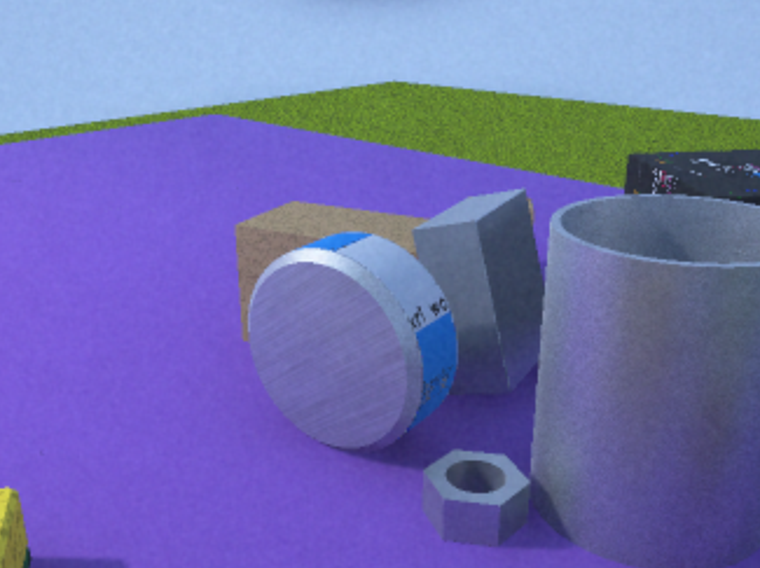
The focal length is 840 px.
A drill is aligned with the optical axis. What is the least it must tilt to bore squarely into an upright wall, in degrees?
approx. 20 degrees
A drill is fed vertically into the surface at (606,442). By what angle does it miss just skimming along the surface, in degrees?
approx. 0 degrees
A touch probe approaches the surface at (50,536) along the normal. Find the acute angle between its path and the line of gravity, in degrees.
approx. 0 degrees
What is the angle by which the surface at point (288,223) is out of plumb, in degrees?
approx. 88 degrees
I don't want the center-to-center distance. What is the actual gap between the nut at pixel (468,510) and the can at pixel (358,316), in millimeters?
approx. 18 millimetres
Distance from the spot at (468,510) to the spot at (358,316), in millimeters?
approx. 79 millimetres
